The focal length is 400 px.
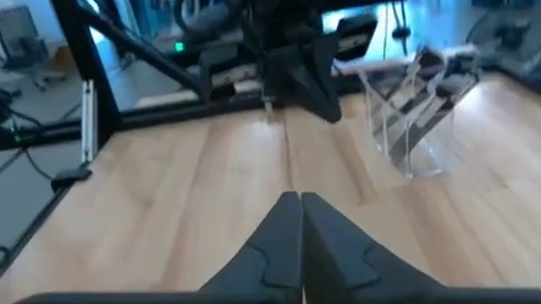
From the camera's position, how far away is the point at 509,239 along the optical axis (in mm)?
364

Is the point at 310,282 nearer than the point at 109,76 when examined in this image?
Yes

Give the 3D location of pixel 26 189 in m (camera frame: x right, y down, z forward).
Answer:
(-1.519, 0.235, 2.429)

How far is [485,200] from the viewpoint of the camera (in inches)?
16.38

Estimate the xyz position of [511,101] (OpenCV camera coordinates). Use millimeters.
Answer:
(362, -76, 599)

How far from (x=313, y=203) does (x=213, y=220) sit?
1.239 feet

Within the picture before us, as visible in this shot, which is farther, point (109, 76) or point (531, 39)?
point (531, 39)

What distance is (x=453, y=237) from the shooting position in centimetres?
37.8

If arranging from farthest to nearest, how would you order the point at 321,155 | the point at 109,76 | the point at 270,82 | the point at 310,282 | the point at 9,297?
the point at 109,76, the point at 321,155, the point at 9,297, the point at 270,82, the point at 310,282

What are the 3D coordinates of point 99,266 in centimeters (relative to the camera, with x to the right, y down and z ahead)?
(-18.3, 12.3, 42.2)

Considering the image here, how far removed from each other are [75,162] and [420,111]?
57.9 centimetres

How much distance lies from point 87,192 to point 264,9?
1.263 feet

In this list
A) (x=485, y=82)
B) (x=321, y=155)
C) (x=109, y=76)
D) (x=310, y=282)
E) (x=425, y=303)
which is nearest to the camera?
(x=425, y=303)

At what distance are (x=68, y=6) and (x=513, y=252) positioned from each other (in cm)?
70.7

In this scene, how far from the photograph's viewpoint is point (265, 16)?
36.3 cm

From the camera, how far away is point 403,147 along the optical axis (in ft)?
1.601

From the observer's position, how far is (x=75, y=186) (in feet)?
1.944

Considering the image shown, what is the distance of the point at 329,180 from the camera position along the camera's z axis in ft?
1.632

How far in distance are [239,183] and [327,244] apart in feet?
1.475

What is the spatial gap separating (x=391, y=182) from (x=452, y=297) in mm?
450

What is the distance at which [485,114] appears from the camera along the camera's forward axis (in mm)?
578

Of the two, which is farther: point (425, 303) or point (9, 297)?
point (9, 297)

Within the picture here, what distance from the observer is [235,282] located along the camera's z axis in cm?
6.1
